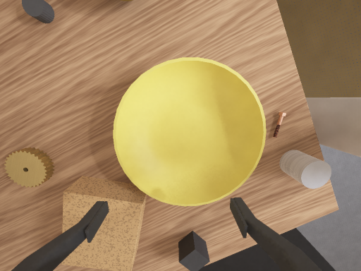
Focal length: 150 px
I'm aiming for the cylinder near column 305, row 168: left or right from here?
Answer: right
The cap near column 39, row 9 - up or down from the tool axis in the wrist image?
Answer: up
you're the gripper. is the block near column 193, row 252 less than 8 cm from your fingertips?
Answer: no
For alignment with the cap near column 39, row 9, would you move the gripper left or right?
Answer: left
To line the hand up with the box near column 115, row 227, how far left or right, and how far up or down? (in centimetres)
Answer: left 7.2 cm; down 7.1 cm
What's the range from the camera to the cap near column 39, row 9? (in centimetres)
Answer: 15.9 cm
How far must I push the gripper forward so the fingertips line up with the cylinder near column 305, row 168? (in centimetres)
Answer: 5.2 cm
